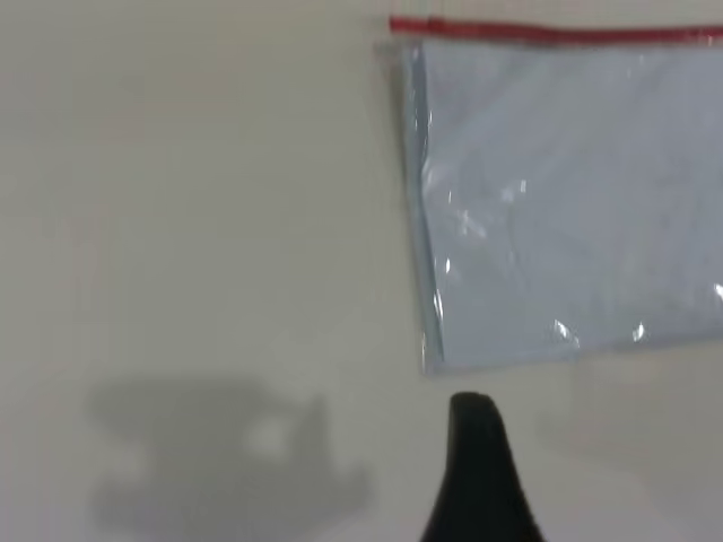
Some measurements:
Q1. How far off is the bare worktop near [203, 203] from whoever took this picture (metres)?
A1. 0.45 metres

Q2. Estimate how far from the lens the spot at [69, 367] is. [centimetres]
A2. 41 centimetres

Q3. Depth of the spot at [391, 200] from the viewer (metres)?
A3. 0.47 metres

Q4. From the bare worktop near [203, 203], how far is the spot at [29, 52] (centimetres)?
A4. 14 centimetres

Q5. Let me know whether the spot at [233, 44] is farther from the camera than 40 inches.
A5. no

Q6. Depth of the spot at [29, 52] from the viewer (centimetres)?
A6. 44 centimetres

